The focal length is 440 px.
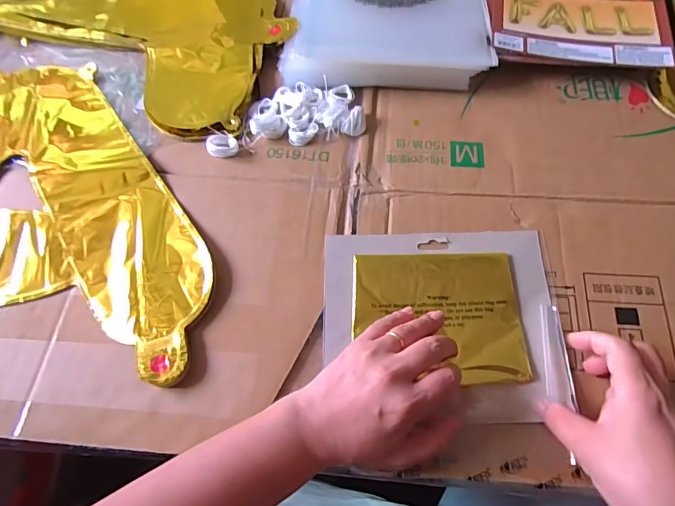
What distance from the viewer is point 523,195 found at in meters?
0.410

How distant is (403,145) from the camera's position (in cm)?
45.1

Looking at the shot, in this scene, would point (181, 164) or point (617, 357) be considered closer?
point (617, 357)

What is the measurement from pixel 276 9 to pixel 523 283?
1.489 ft

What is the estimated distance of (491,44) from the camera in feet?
1.534

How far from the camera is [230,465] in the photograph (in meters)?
0.281

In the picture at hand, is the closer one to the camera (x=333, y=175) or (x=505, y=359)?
(x=505, y=359)

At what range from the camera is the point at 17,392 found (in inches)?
14.69

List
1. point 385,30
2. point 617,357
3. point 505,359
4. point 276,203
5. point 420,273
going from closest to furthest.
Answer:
point 617,357 < point 505,359 < point 420,273 < point 276,203 < point 385,30

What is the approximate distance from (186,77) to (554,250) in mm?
432

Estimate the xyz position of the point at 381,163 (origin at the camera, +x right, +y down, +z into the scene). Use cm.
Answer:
(4.6, -9.1, 44.3)

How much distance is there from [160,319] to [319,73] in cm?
29.3

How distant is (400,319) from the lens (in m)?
0.351

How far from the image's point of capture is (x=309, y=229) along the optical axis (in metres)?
0.414

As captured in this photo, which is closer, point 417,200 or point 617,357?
point 617,357

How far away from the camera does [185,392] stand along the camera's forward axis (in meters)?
0.358

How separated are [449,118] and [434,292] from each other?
203 millimetres

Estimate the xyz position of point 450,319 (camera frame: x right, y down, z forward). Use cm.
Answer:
(9.7, 5.6, 36.4)

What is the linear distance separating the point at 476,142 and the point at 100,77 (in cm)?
43.5

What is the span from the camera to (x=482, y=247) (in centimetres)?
38.9

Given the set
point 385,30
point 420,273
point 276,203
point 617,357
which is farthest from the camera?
point 385,30

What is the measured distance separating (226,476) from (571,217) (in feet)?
1.168

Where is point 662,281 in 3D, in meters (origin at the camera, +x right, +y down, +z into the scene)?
(0.285, 0.025, 0.361)
